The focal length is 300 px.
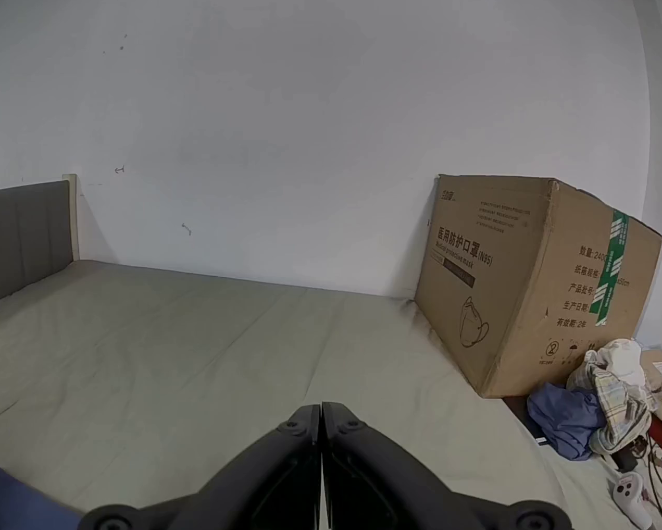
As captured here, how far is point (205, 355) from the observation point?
1.945ft

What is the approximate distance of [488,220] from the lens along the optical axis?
2.235 feet

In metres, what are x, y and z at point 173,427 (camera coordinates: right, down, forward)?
(-0.255, 0.260, 0.388)

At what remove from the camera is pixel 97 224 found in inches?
40.26

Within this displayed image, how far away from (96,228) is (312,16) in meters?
1.230

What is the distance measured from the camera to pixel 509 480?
34.8 cm

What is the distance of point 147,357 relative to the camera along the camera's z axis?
1.762 feet

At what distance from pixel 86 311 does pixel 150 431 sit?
0.509 meters

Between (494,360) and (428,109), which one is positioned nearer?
(494,360)

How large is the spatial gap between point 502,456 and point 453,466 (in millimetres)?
109

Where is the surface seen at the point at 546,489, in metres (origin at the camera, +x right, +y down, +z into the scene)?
(0.370, 0.374, 0.314)

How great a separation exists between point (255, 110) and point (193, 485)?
107.8 cm

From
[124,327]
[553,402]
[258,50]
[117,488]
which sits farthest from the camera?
[258,50]

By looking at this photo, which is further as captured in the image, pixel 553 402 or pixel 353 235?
pixel 353 235

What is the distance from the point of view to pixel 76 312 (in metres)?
0.624

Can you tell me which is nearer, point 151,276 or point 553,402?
point 553,402

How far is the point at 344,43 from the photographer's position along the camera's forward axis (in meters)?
0.890

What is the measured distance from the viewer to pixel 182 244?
1072 mm

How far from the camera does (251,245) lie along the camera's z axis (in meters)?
1.088

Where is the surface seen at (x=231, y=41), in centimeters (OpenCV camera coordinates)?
(-36.6, -84.0, 86.6)

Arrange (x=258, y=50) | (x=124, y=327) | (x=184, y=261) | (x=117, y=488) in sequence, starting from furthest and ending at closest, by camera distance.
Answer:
1. (x=184, y=261)
2. (x=258, y=50)
3. (x=124, y=327)
4. (x=117, y=488)

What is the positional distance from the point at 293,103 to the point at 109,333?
923mm

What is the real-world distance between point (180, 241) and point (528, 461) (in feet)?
4.137
